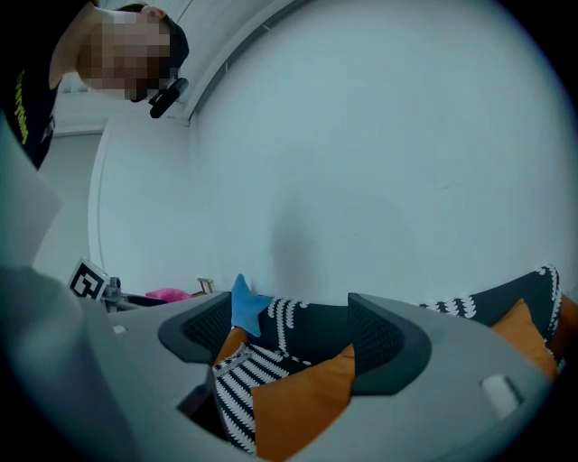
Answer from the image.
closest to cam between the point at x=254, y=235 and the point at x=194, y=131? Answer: point at x=254, y=235
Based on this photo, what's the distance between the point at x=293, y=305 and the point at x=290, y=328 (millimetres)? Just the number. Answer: 122
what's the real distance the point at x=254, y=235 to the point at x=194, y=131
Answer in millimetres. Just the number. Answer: 1460
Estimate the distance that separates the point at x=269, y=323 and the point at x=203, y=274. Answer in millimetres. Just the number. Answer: 866
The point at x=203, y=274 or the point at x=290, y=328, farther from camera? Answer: point at x=203, y=274
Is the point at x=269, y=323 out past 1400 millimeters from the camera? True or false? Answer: false
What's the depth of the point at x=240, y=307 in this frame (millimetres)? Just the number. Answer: 645
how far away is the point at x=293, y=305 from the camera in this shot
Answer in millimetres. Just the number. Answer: 614
